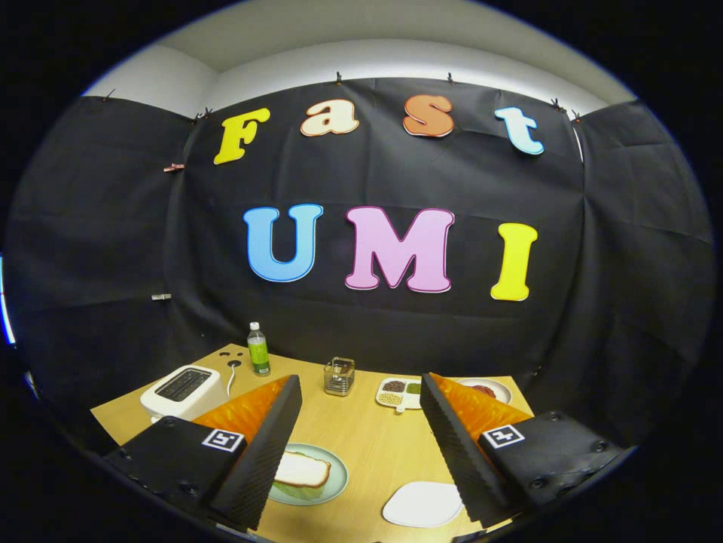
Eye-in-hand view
Input: Relative to the camera, is the point at column 165, row 228 nearer than the wooden table at column 370, row 444?
Output: no
Input: Where along the depth axis is the point at column 498, row 359, counting from the camera, in centimetres? Leave out the unit.
Output: 75
Input: Tell me the distance from the viewpoint to the point at column 164, row 281. I need it in centimetres. Leave out the unit.
Output: 95
Input: How far from the camera would you say the green bottle at column 257, row 349 is, in centimetres? Leave out the unit.
Output: 72
Input: What's the length of the vector from the point at column 498, row 359 to the leafy greens at column 413, row 388, in centimetres? Leave out the unit.
Output: 37
Input: Camera-to-white toaster at column 184, row 389 range, in centimetres? Leave out the unit.
Output: 36
